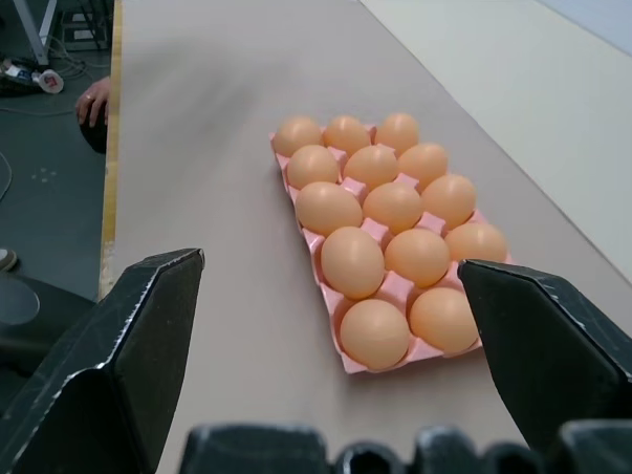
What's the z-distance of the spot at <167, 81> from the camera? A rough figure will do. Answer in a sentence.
In this image, the depth of the spot at <167, 81> is roughly 47 cm.

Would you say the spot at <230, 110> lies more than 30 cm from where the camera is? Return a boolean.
true

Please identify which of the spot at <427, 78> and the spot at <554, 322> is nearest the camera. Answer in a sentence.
For the spot at <427, 78> versus the spot at <554, 322>, closer to the camera is the spot at <554, 322>.

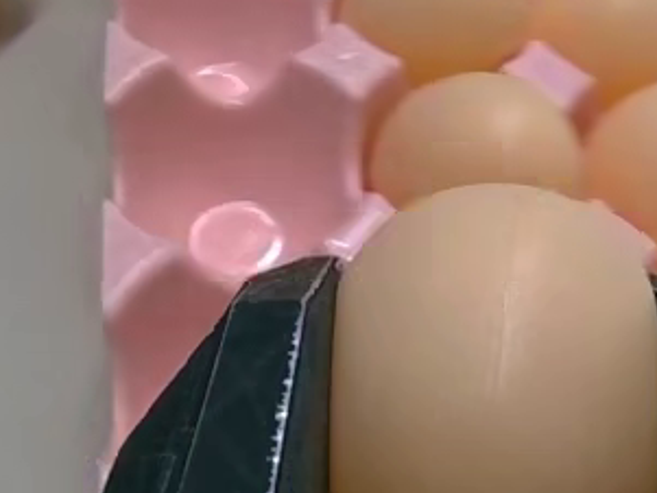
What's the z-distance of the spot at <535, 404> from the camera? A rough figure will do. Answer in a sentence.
In this image, the depth of the spot at <535, 404> is roughly 8 cm.

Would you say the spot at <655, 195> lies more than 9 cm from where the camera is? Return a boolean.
true

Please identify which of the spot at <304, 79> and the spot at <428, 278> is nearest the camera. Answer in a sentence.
For the spot at <304, 79> versus the spot at <428, 278>, closer to the camera is the spot at <428, 278>.

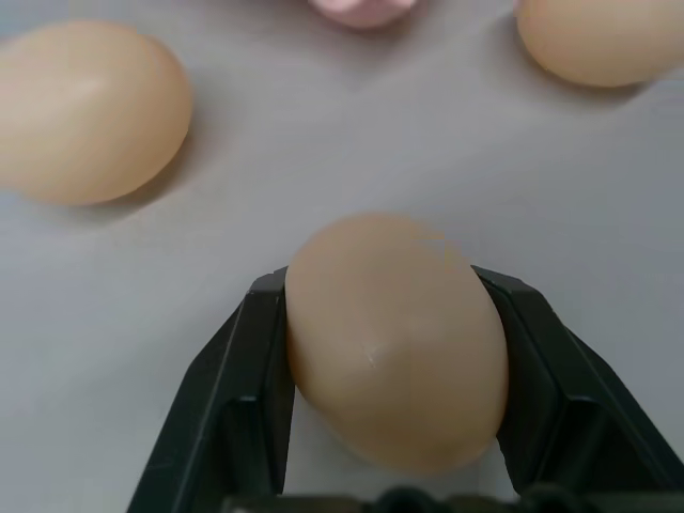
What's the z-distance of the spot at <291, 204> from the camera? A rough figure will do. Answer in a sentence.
In this image, the depth of the spot at <291, 204> is roughly 11 cm.

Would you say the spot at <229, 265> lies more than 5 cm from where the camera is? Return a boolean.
true

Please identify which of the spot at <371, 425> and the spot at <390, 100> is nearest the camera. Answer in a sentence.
For the spot at <371, 425> versus the spot at <390, 100>, closer to the camera is the spot at <371, 425>.

